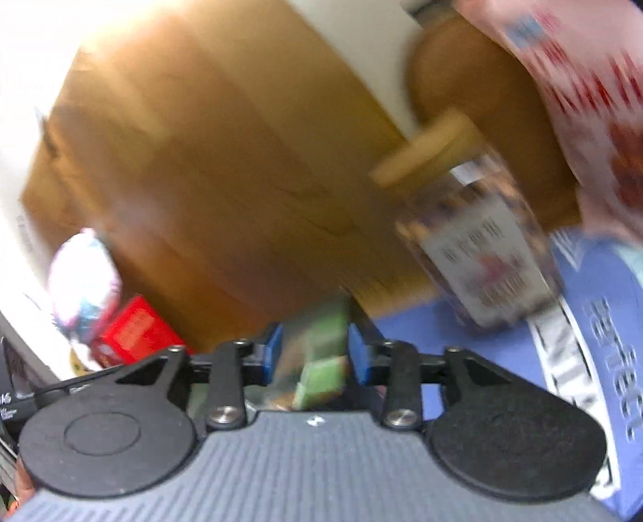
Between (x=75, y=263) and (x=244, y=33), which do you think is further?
(x=75, y=263)

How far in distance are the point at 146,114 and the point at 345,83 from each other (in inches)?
9.30

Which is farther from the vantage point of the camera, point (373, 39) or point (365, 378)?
point (373, 39)

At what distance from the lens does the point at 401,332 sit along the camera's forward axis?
27.6 cm

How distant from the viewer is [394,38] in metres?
0.216

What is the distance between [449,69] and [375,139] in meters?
0.102

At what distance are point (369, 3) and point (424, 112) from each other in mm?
123

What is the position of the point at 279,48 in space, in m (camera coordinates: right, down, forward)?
(-0.032, -0.198, 0.232)

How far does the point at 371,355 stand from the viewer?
0.095m

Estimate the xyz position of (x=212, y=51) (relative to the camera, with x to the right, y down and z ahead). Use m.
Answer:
(-0.103, -0.211, 0.241)

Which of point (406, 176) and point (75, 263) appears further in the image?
point (75, 263)

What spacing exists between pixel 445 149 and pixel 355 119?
0.354 ft

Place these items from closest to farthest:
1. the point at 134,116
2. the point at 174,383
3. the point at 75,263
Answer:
the point at 174,383 < the point at 134,116 < the point at 75,263

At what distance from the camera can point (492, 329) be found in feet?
0.646

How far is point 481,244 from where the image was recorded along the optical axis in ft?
0.625

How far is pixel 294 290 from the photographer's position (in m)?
0.393

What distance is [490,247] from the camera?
190mm

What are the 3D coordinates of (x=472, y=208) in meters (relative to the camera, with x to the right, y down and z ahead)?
(0.109, -0.034, 0.183)

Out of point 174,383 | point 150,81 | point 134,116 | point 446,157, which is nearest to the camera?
point 174,383

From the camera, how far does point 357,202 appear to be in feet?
1.014

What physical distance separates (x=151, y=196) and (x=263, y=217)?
0.166 metres

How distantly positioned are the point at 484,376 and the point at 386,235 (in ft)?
0.858

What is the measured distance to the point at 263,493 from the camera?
1.44 inches
